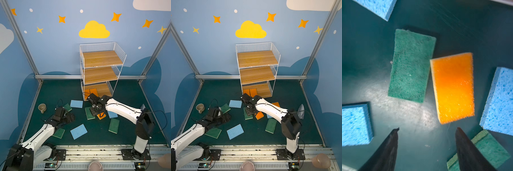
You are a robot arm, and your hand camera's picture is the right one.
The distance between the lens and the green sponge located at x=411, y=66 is 17.5 centimeters.
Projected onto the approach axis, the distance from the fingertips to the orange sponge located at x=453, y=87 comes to 9.0 centimeters.
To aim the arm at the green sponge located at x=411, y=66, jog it 2.4 centimeters to the left and 3.2 centimeters up.
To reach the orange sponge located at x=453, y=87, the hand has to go right.
